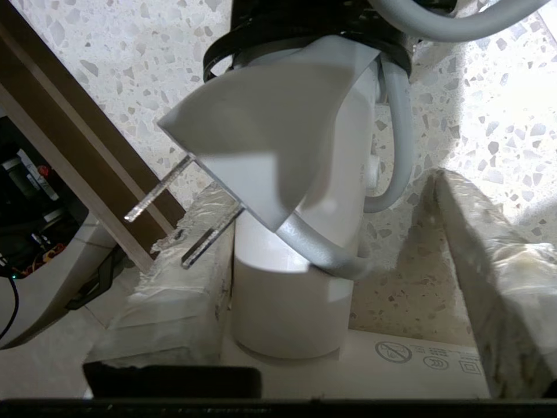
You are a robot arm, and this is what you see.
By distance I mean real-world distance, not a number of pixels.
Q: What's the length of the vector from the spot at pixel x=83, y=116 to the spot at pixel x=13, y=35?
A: 6.7 inches
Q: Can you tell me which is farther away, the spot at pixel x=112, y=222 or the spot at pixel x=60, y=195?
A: the spot at pixel x=60, y=195
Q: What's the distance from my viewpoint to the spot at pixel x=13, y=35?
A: 26.1 inches
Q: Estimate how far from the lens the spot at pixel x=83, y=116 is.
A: 26.6 inches
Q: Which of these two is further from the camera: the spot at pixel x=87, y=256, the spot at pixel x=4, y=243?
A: the spot at pixel x=4, y=243
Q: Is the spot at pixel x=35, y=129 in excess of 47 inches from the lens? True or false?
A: false
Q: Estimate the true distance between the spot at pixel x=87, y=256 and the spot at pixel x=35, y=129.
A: 15.1 inches
